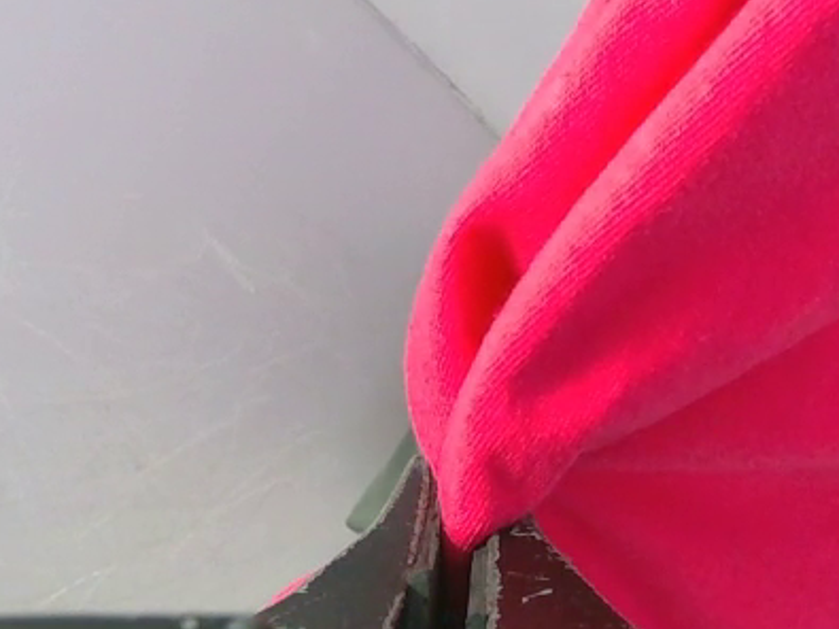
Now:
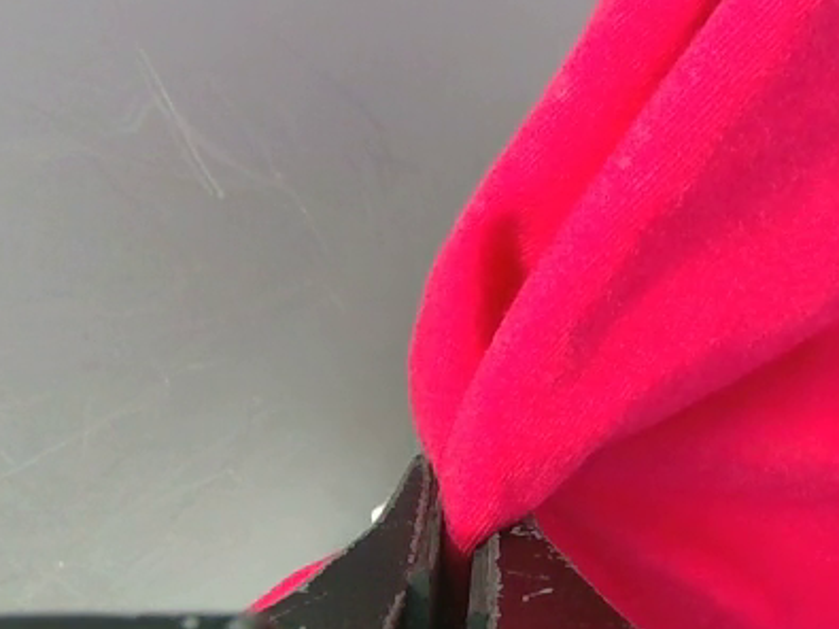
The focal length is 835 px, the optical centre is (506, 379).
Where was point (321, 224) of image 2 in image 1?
[322, 303]
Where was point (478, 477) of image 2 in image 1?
moved
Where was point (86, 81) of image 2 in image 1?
[175, 234]
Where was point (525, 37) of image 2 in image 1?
[433, 174]
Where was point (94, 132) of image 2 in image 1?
[182, 260]
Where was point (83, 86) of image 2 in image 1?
[174, 237]
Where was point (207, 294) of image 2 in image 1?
[258, 351]
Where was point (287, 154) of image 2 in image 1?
[292, 262]
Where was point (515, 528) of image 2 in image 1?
on the gripper
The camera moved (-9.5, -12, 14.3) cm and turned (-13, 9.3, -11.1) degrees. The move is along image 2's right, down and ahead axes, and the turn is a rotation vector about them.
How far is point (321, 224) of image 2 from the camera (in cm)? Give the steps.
In image 1: (322, 303)
Lens distortion: small
Without the rotation = (322, 303) rotated by (13, -9.3, 11.1) degrees = (199, 43)
Shift in y = 43 - 224 = -181 px
Pixels from centre = 43 - 379 = -336 px
Depth = (focal length * move down - pixels from centre * move ahead) / shift = (835 * (-12) - (-336) * 14.3) / (-181) = (-10020 - (-4804.8)) / (-181) = -5215.2 / (-181) = 28.8 cm
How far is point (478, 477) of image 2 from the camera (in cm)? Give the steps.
In image 1: it moved, so can't triangulate
Depth by eye ≈ 10.7 cm
